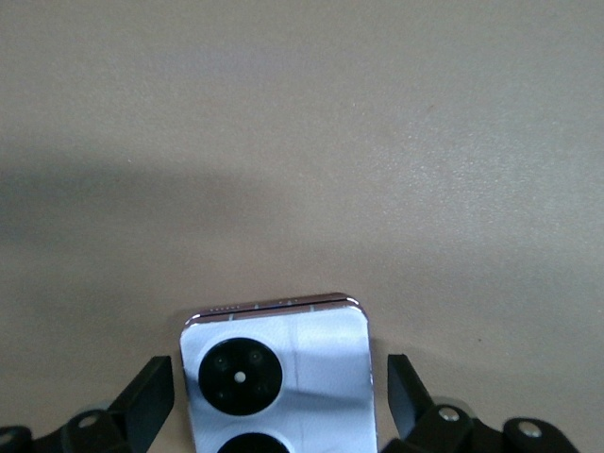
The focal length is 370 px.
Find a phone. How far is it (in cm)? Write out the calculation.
Location: (280, 377)
Opposite edges: (186, 385), (371, 371)
Span in pixels = √((371 - 186)² + (385 - 371)²) = 186 px
Real span ≈ 7.3 cm
Distance from the camera = focal length × real span / span in pixels = 370 × 7.3 / 186 = 14.5 cm
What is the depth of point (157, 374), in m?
0.133
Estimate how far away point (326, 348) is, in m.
0.142
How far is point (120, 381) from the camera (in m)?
0.155
